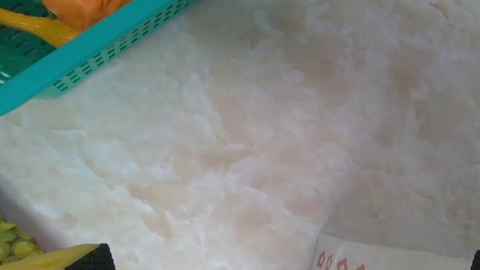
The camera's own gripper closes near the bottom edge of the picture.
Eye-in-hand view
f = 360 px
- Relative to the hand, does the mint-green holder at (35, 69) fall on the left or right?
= left
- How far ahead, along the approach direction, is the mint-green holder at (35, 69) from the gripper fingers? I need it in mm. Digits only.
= 112
